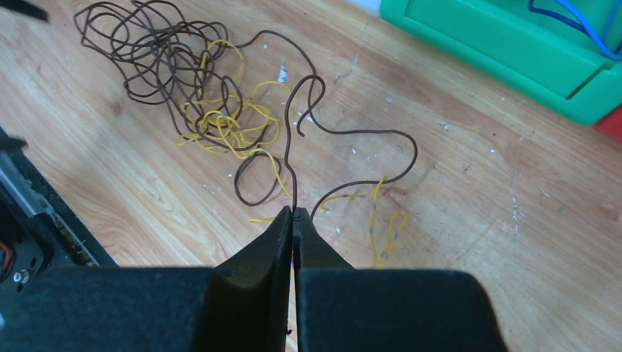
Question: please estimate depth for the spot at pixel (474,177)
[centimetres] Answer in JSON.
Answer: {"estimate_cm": 19}

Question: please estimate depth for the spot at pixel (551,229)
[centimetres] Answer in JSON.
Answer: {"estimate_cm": 17}

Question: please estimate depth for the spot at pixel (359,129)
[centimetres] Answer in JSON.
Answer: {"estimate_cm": 21}

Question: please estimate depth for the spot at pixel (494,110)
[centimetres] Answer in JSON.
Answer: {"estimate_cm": 18}

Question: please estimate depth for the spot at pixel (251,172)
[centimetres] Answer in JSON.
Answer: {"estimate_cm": 24}

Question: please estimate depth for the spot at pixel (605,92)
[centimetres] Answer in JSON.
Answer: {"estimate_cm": 13}

